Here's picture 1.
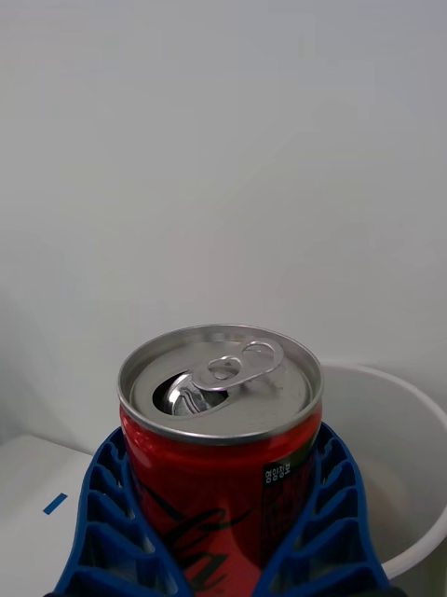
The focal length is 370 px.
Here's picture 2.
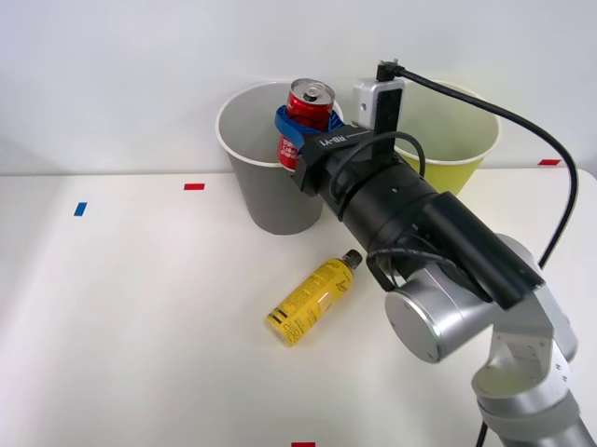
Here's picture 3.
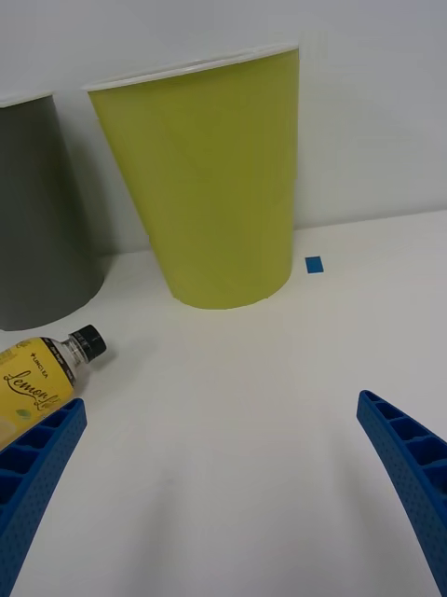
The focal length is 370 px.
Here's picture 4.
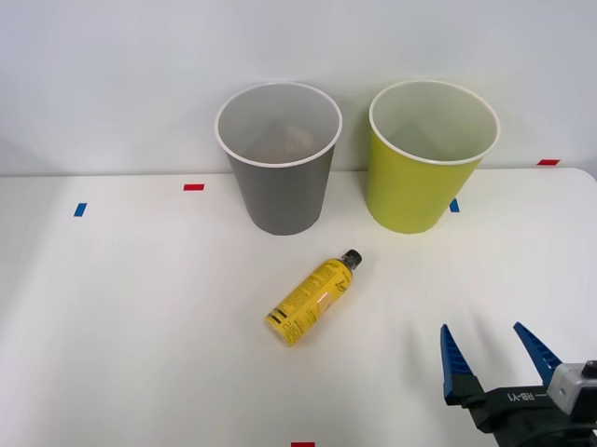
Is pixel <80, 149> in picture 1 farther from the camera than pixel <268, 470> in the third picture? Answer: yes
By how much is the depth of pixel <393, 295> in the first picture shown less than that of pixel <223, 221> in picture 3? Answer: 2.2in
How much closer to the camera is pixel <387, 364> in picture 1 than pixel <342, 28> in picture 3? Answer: 3.2in
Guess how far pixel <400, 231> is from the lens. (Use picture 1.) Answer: 10.6in
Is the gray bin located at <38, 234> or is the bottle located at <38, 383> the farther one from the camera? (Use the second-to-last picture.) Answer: the gray bin
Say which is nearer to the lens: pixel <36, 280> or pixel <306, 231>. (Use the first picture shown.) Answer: pixel <306, 231>
